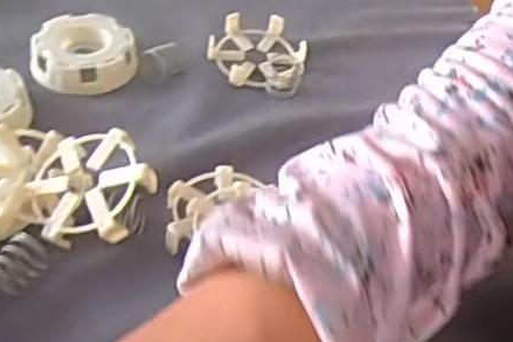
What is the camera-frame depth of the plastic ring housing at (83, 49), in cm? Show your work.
Edges: (29, 54), (138, 54)
Actual span across the line of sight ≈ 7.2 cm
Span in the image = 138 - 29 = 109 px
Focal length ≈ 720 px
Depth = focal length × actual span / span in the image = 720 × 7.2 / 109 = 47.6 cm
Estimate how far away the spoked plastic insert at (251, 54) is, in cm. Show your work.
Edges: (206, 54), (308, 54)
Actual span across the line of sight ≈ 7.0 cm
Span in the image = 308 - 206 = 102 px
Depth = focal length × actual span / span in the image = 720 × 7.0 / 102 = 49.4 cm
